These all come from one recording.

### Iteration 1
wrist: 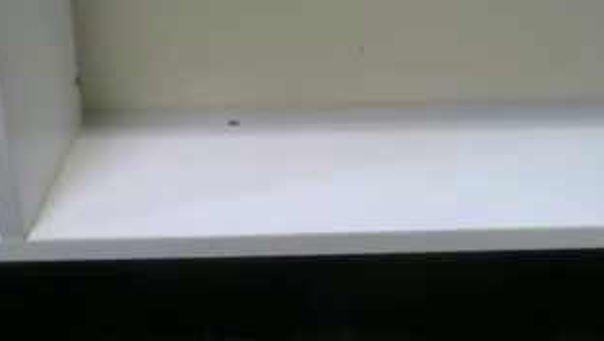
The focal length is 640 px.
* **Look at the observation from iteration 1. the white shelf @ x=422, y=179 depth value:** 15.3 inches

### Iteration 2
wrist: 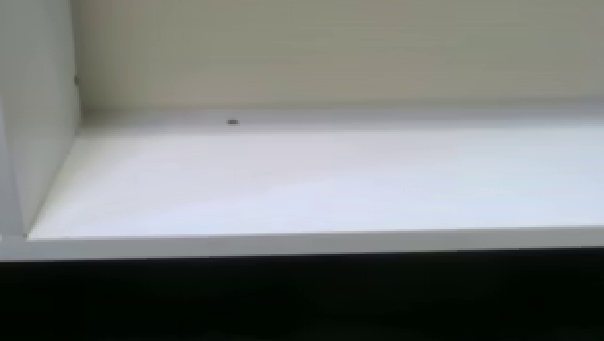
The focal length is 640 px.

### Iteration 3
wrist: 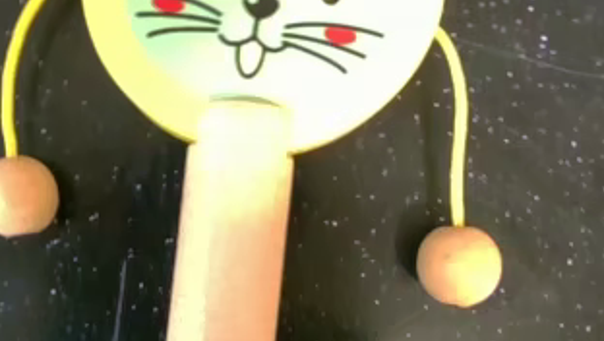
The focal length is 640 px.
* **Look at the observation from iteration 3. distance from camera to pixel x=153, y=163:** 3.8 inches
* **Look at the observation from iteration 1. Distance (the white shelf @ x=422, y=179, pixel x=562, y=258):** 5.4 inches
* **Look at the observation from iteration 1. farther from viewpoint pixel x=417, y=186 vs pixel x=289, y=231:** pixel x=417, y=186
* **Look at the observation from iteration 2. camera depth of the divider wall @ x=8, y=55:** 11.2 inches
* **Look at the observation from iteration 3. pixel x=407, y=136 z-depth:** 4.0 inches
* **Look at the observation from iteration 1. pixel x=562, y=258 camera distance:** 17.9 inches
